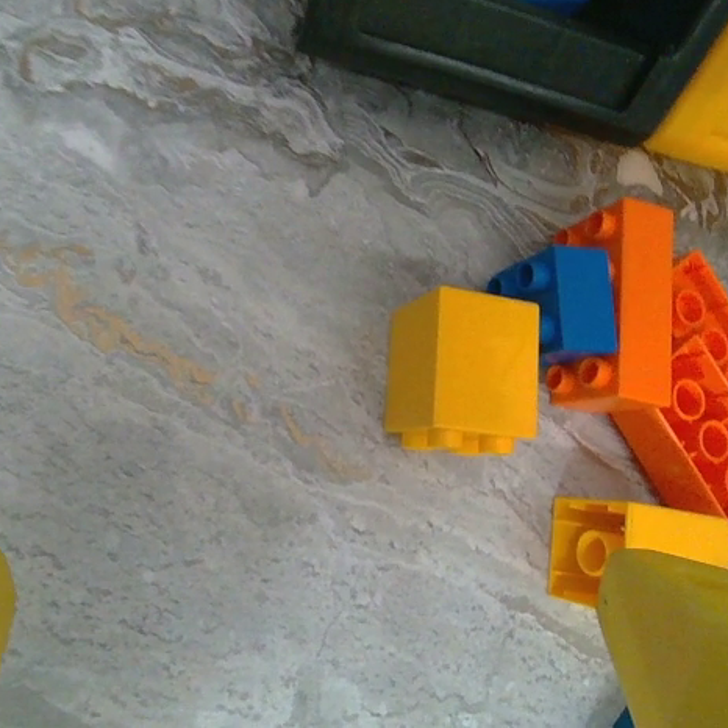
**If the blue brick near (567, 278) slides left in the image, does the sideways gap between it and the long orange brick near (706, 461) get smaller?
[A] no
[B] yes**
[A] no

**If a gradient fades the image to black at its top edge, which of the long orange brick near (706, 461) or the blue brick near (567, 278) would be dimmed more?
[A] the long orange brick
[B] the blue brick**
[B] the blue brick

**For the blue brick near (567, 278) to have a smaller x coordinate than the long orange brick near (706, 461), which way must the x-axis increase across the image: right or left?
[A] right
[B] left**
[A] right

